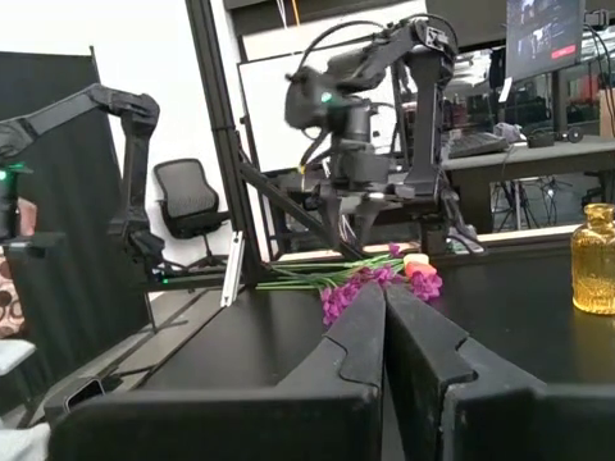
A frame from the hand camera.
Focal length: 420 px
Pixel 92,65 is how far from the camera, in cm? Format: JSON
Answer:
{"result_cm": 259.8}
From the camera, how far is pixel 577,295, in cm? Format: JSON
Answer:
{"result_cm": 49.2}
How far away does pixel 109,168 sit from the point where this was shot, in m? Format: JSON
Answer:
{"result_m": 2.696}
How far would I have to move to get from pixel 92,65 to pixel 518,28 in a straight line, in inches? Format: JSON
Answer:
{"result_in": 93.0}
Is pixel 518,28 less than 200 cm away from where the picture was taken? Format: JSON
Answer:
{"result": true}
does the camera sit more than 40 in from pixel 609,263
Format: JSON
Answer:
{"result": false}
